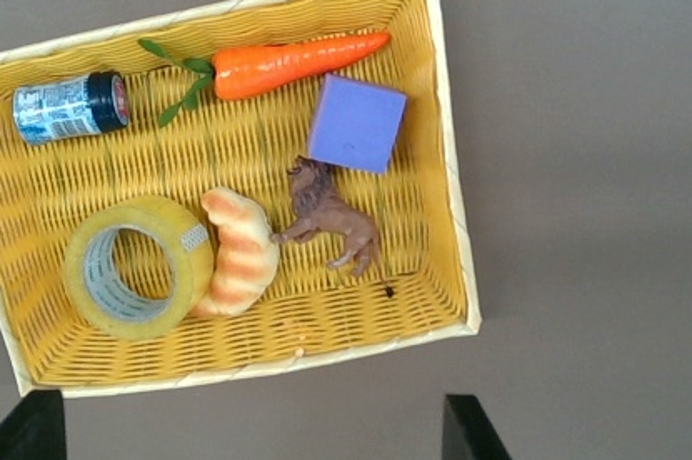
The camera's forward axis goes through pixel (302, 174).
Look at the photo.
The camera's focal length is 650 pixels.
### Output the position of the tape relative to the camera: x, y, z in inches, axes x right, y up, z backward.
(-5.4, -4.6, -20.7)

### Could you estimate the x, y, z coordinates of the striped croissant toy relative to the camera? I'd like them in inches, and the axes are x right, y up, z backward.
(-1.7, -2.6, -20.9)

